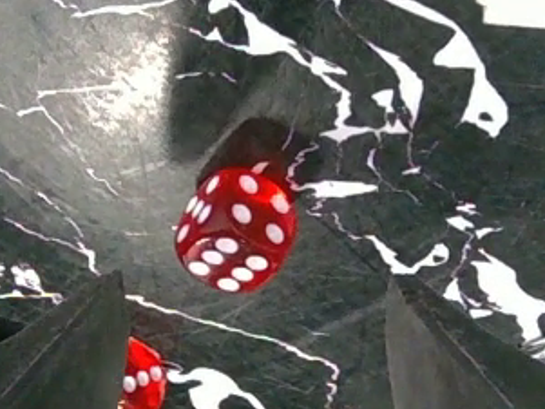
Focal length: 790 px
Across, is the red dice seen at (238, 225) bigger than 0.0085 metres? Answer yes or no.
yes
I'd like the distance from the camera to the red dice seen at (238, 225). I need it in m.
0.144 metres
